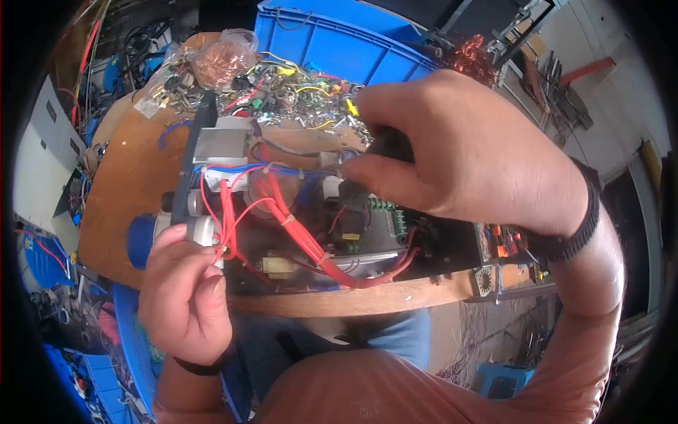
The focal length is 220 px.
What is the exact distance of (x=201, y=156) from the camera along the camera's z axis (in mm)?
174

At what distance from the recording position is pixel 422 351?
0.490 meters

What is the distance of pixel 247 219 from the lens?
290 millimetres

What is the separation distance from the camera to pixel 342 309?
1.129 feet

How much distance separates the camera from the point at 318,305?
334 mm

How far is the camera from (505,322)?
138.9 centimetres

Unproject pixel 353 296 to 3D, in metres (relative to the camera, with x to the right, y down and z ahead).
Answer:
(0.013, 0.154, 0.356)

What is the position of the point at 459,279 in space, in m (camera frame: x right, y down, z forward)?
(0.280, 0.179, 0.461)

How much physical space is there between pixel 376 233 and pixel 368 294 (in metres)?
0.158

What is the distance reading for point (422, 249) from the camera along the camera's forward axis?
1.030 ft

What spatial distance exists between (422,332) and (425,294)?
0.242m

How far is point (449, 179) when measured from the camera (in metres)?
0.079

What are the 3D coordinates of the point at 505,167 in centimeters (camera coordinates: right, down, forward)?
(6.4, -1.6, 6.9)

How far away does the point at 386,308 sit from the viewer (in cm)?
36.9

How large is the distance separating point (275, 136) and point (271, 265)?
269 millimetres
